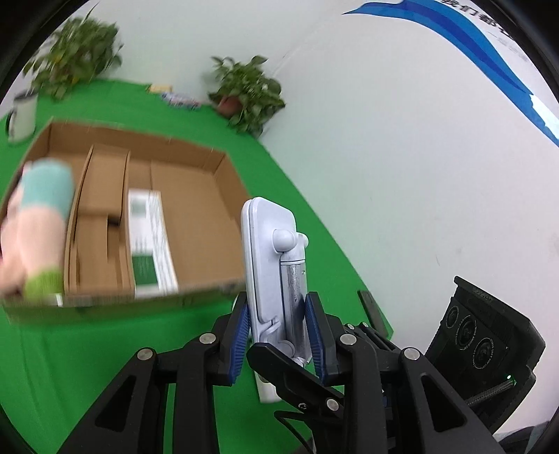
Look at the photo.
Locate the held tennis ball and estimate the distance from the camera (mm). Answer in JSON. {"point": null, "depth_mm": null}
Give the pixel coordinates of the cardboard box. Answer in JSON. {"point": [195, 223]}
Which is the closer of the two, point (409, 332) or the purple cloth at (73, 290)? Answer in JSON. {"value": null}
